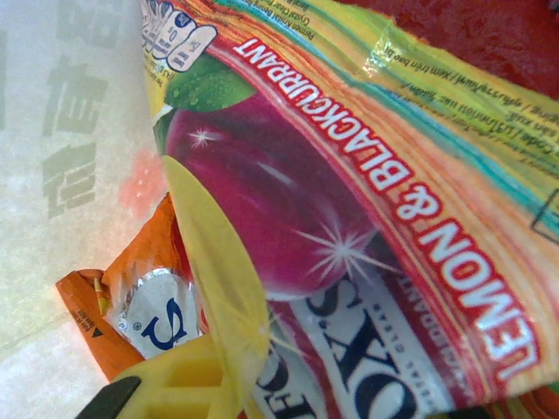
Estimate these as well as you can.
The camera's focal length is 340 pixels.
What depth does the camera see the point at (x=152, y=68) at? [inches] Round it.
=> About 4 inches.
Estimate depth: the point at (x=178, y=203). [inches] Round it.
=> About 3 inches.
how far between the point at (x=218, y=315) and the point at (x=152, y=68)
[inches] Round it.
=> About 3 inches.
